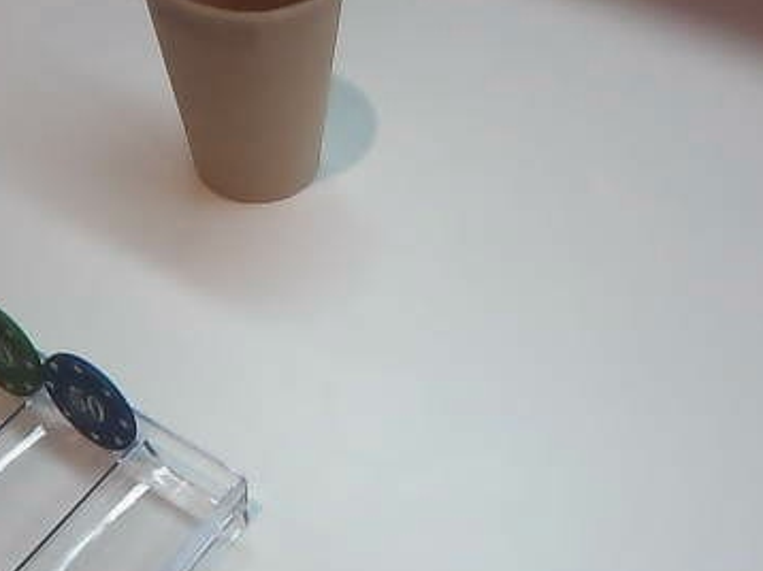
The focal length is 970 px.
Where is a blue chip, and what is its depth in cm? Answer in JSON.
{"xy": [84, 393], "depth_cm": 30.7}
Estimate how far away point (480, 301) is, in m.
0.367
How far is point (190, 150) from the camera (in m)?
0.394
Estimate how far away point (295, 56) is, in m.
0.333
